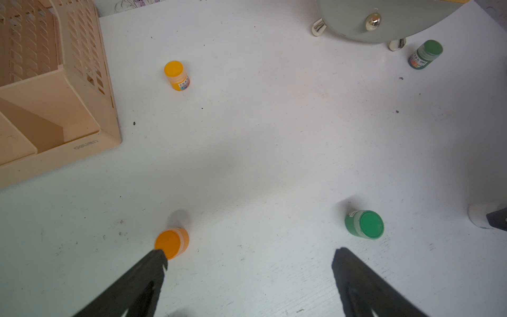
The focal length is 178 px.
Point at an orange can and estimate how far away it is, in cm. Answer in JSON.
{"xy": [173, 243], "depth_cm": 21.7}
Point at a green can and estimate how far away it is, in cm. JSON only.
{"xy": [366, 223], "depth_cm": 22.7}
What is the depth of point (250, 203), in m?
0.27
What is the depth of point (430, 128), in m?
0.30
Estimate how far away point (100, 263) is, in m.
0.24
